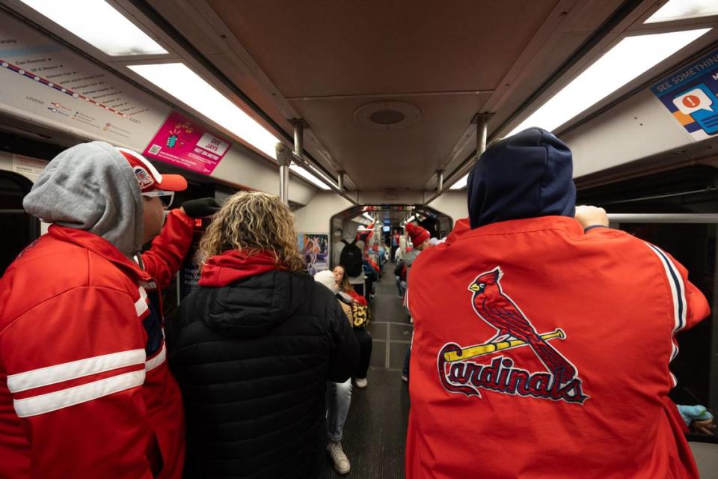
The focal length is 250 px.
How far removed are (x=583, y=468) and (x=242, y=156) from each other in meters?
3.68

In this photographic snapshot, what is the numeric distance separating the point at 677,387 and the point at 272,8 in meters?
4.14

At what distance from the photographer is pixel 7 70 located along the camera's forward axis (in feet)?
3.98

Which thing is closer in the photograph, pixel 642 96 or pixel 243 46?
pixel 243 46

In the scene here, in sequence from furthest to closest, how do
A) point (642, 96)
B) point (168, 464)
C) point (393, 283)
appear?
point (393, 283), point (642, 96), point (168, 464)

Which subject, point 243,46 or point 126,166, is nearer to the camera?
point 126,166

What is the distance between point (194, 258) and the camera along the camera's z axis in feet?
6.01

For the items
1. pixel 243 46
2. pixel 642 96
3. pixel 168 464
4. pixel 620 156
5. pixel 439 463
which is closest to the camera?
pixel 439 463

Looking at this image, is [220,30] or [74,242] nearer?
[74,242]

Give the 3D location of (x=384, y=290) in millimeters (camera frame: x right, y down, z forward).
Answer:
(977, 1939, 9383)

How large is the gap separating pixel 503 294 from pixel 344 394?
2060mm

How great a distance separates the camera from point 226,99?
174 cm

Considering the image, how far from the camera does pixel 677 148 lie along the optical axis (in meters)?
1.78

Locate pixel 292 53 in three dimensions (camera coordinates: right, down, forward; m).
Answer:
(-0.34, -0.93, 1.24)

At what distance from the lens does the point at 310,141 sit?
252 centimetres

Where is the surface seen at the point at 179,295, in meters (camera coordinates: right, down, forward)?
(-2.30, 0.71, 3.17)

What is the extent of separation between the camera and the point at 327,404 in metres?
2.35

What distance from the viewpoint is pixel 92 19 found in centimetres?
109

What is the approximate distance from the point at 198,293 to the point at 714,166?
3671mm

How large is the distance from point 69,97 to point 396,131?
2233 millimetres

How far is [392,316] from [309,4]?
6.29 meters

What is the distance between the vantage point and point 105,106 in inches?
64.8

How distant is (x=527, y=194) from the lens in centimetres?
80
